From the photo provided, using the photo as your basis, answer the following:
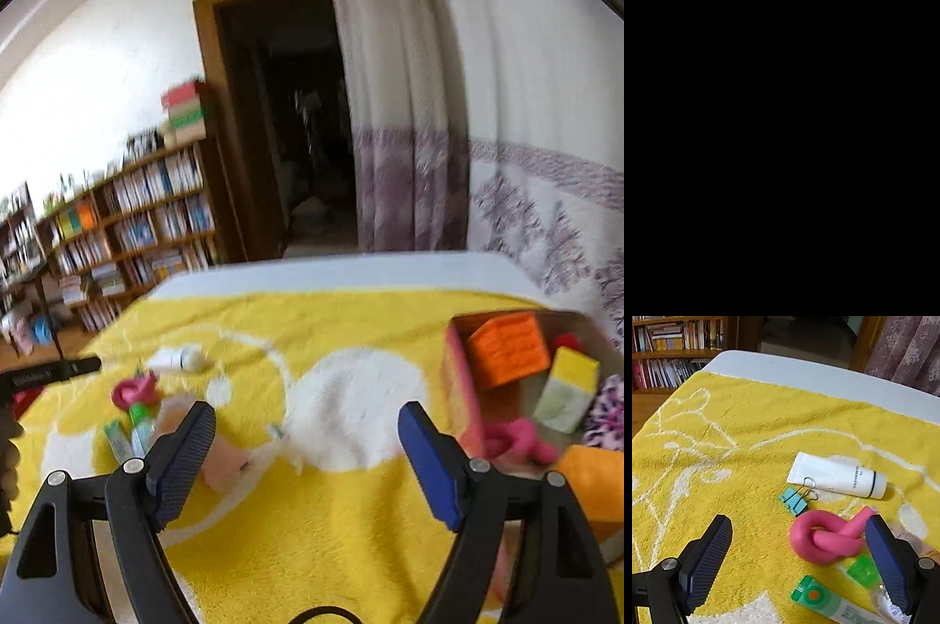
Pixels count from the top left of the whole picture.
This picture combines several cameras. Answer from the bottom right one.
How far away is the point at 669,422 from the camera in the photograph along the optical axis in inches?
10.51

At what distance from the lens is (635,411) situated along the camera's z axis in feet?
4.248

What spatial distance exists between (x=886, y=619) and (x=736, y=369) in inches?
17.53

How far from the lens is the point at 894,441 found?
11.92 inches

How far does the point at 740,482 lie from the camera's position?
0.725 feet

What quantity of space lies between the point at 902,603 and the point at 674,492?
207 mm

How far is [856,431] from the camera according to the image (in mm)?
305

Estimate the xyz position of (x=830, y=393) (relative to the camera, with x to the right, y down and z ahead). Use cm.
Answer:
(7.6, -13.2, 37.4)

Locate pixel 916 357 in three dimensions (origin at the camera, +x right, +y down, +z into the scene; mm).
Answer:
(400, -346, 553)

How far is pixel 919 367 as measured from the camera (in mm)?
576

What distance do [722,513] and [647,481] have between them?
9.1 cm

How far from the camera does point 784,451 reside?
25.9 centimetres

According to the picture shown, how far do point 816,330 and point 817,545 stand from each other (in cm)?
339.5

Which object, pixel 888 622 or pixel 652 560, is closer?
pixel 888 622

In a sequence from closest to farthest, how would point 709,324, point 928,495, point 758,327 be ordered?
point 928,495
point 709,324
point 758,327

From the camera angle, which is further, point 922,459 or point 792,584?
point 922,459

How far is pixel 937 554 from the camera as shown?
0.159 m
